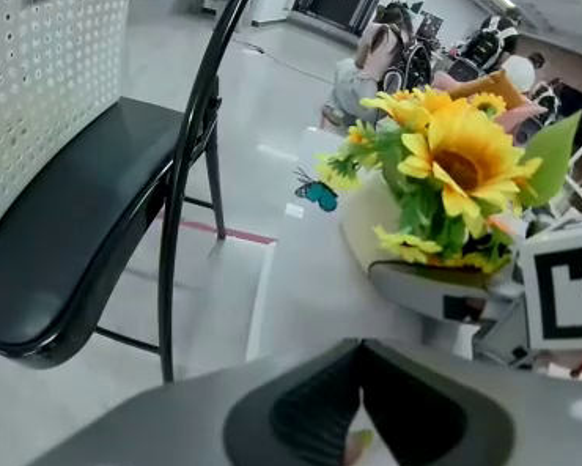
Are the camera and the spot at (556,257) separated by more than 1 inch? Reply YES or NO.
YES
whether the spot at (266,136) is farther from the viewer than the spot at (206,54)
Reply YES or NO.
YES
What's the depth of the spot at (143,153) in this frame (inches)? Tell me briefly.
From where the picture was taken, the spot at (143,153) is about 11.4 inches away.
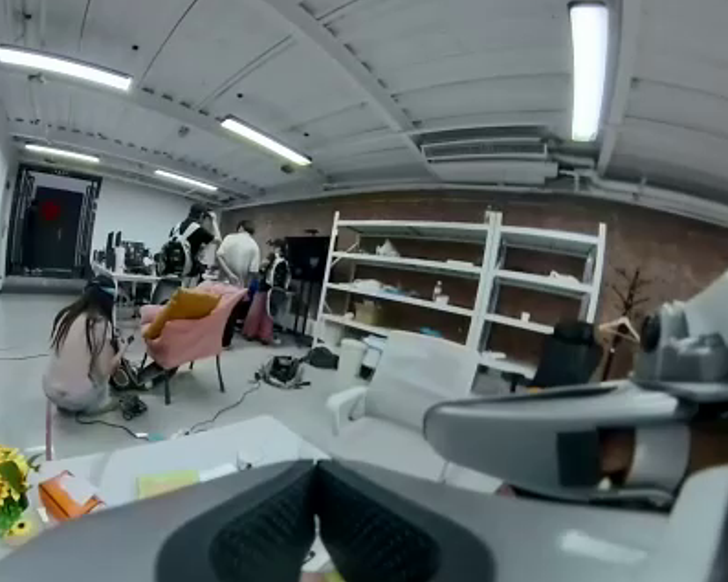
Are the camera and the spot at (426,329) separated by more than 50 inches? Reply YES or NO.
YES
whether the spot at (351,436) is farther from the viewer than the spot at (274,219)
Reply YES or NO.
NO
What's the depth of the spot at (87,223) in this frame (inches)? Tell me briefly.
From where the picture was taken, the spot at (87,223) is about 158.9 inches away.
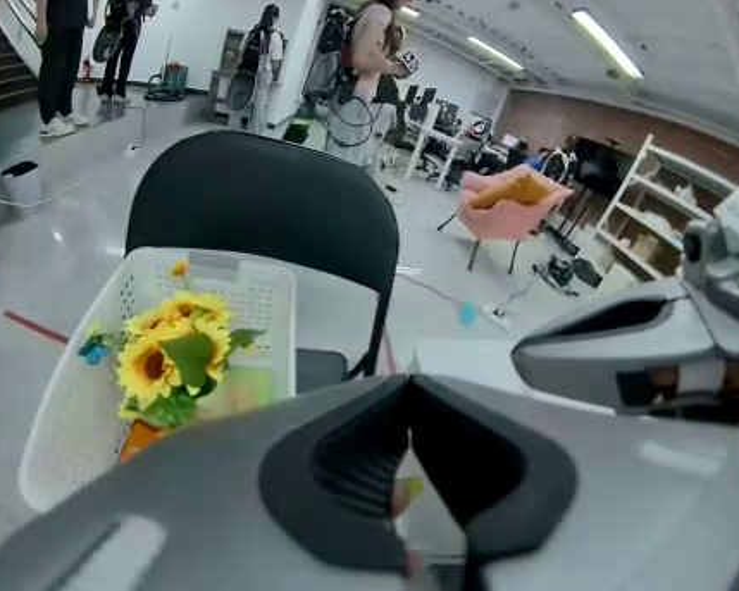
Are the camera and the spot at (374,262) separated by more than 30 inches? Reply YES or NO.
NO
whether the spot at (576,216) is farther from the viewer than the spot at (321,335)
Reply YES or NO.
YES
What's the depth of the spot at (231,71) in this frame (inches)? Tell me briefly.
From where the picture was taken, the spot at (231,71) is about 98.3 inches away.
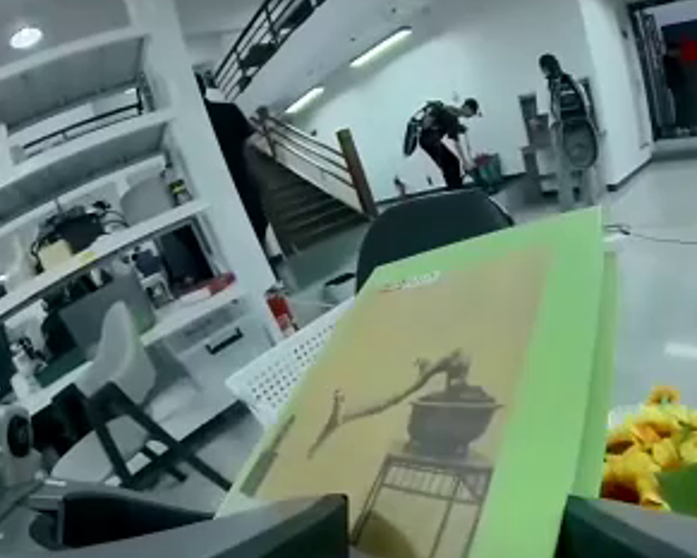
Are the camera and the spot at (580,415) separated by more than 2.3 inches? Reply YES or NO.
YES
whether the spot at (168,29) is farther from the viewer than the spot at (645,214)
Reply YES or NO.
NO
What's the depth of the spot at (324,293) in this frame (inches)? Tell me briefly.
From where the picture was taken, the spot at (324,293) is about 103.4 inches away.
